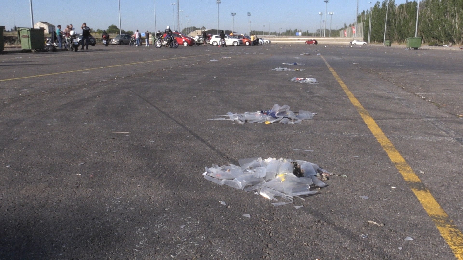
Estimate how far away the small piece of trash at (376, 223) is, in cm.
308.4
